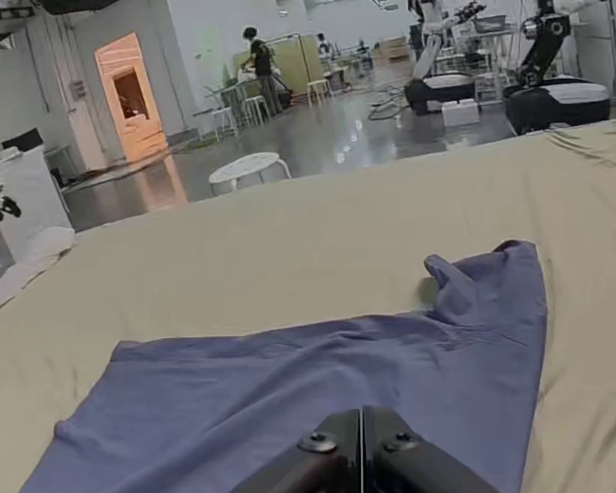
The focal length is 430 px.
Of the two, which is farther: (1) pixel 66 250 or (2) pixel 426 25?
(2) pixel 426 25

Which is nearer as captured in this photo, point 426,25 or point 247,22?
point 426,25

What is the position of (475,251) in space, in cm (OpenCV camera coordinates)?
(24.0, 0.9, 58.0)

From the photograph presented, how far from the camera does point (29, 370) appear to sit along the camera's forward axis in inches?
24.79

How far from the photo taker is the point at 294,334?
53.1 cm

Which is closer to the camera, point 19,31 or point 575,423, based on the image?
point 575,423

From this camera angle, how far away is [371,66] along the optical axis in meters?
6.580

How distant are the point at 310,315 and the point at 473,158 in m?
0.632

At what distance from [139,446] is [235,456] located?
0.124m

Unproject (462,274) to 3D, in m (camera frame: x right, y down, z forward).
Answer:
(0.190, 0.036, 0.500)

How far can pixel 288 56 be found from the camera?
22.344 feet

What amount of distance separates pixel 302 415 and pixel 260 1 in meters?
8.057

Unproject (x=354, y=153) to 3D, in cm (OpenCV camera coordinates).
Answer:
(37.9, -76.9, 344.5)

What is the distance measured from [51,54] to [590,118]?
8268 mm

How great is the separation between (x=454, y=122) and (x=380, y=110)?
5.282 feet

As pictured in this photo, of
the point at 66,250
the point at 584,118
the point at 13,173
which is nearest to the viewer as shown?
the point at 66,250

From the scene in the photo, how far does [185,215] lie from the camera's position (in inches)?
47.09

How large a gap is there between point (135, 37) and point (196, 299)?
7.634 metres

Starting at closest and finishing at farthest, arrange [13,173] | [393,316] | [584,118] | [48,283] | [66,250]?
[393,316]
[48,283]
[66,250]
[584,118]
[13,173]

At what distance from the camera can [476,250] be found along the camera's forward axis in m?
0.579

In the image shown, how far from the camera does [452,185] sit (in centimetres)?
82.8

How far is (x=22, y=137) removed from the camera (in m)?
6.508

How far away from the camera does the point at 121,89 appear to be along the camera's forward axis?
7267 mm
